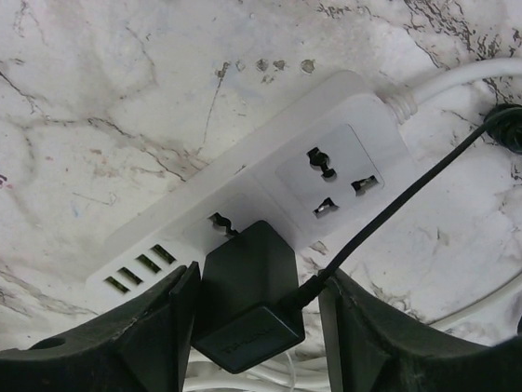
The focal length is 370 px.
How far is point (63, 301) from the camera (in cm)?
22.0
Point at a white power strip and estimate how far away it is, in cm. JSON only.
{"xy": [329, 160], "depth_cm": 14.6}
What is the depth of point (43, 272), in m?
0.207
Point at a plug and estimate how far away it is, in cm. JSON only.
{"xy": [245, 326], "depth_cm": 12.4}
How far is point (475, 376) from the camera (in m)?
0.043
